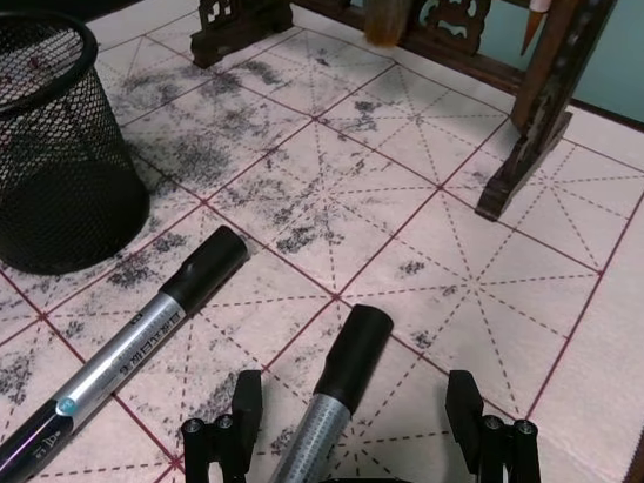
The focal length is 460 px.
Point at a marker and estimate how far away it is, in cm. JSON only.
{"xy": [32, 447], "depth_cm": 17.0}
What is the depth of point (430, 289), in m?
0.233
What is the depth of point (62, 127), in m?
0.190
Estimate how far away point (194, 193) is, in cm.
27.4
